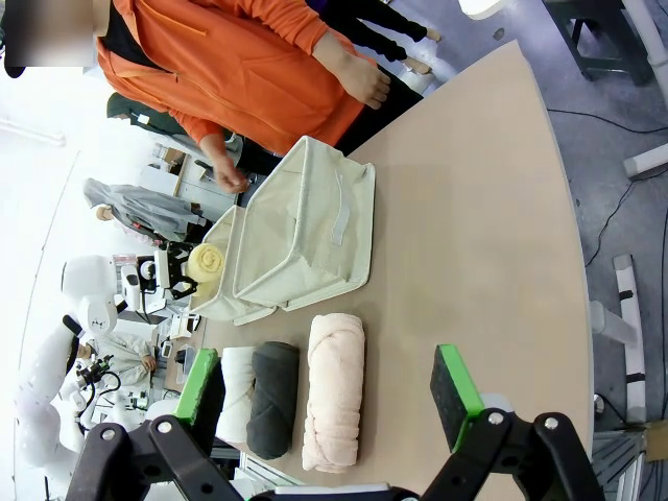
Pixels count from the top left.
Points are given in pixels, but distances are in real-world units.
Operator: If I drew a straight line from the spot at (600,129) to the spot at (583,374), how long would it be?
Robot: 1172 millimeters
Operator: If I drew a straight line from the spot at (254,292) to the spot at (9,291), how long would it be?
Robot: 5444 millimeters
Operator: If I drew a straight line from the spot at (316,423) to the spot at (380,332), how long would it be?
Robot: 150 millimeters
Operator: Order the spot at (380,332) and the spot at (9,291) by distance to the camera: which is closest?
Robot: The spot at (380,332)
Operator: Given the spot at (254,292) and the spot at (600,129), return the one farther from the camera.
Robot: The spot at (600,129)
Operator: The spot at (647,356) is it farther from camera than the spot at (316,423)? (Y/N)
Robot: Y
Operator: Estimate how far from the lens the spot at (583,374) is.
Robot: 265 millimeters
